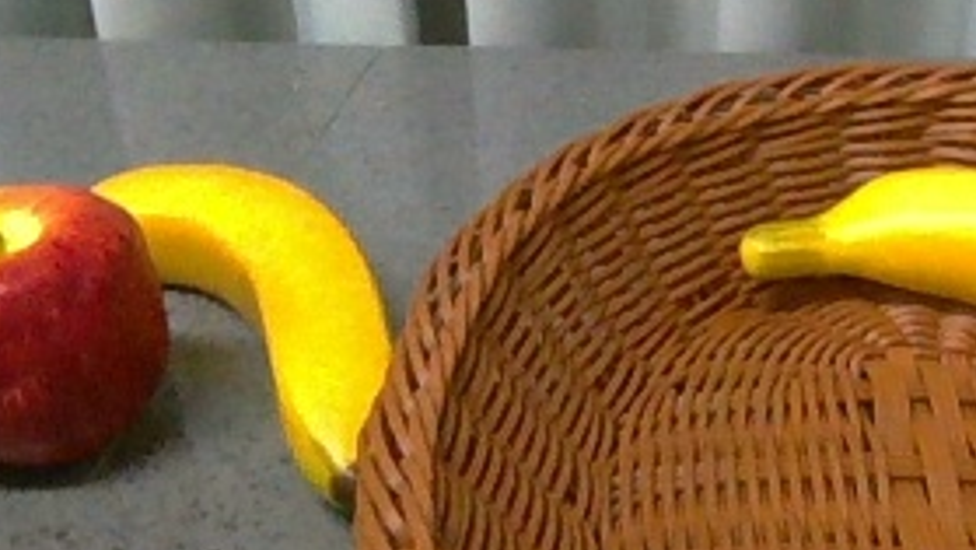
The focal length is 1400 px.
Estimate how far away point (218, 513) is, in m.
0.350
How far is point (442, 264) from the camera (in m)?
0.333
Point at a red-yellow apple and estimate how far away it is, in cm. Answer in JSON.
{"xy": [12, 299], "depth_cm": 33.8}
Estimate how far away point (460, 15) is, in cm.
64.6
